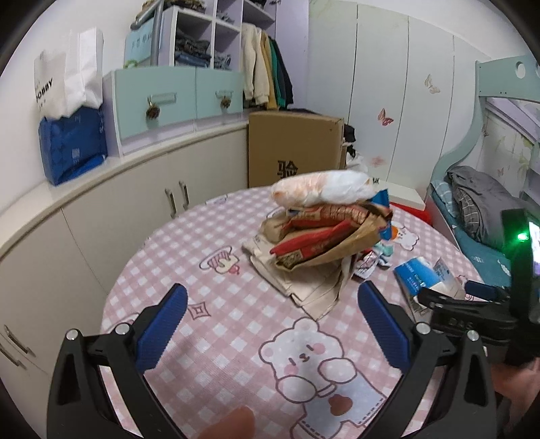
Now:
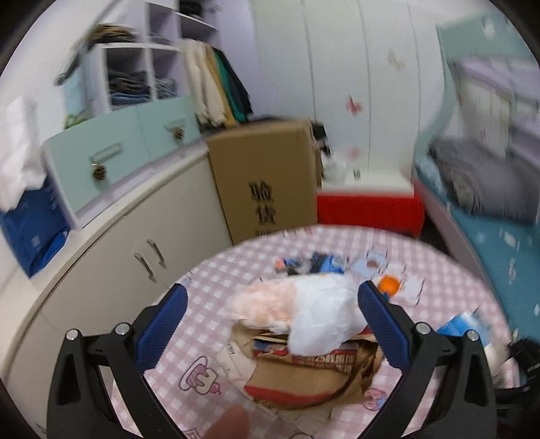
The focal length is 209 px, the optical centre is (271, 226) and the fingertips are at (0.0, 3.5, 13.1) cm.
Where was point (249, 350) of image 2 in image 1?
[277, 232]
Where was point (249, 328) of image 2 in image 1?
[286, 205]
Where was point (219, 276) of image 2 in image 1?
[243, 205]
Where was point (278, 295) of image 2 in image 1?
[314, 177]
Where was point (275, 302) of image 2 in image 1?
[311, 181]
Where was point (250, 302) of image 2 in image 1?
[292, 181]
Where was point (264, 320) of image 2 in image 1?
[301, 193]
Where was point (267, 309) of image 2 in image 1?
[305, 185]
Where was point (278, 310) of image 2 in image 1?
[314, 186]
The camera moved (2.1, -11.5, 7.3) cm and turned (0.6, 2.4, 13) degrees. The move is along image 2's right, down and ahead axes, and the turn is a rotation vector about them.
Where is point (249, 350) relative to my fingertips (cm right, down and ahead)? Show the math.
Match in image 1: (277, 232)
Lens distortion: too large to triangulate
Depth ~ 18.3 cm
Right of the camera ~ -2.2 cm
Down from the camera ~ 12.6 cm
Offset = (right, down, depth) - fingertips = (-2.2, 12.6, 18.3) - (0.0, 3.5, 13.1) = (-2.2, 9.1, 5.2) cm
Would the fingertips close on that exact spot? no
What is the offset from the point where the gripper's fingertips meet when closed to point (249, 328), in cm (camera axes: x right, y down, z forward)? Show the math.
Match in image 1: (286, 205)
Lens distortion: too large to triangulate
Depth ~ 19.3 cm
Right of the camera ~ -2.2 cm
Down from the camera ~ 10.4 cm
Offset = (right, down, depth) - fingertips = (-2.2, 10.4, 19.3) - (0.0, 3.5, 13.1) = (-2.2, 6.9, 6.2) cm
Would the fingertips close on that exact spot? no
